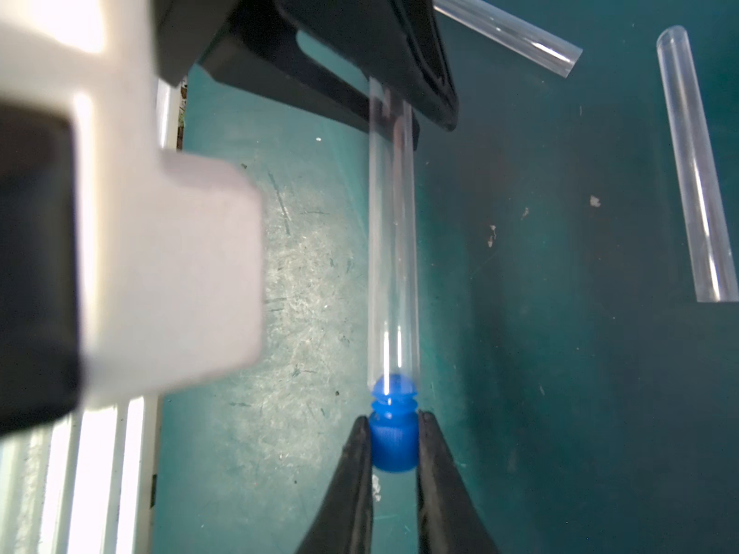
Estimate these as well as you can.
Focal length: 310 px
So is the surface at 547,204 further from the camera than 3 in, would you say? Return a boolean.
true
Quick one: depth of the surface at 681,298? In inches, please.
6.1
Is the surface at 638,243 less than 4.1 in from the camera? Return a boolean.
false
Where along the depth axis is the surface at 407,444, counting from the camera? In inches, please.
3.6
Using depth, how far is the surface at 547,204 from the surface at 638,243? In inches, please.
2.0
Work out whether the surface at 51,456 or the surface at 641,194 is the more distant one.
surface at 51,456
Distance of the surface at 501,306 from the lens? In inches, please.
6.7
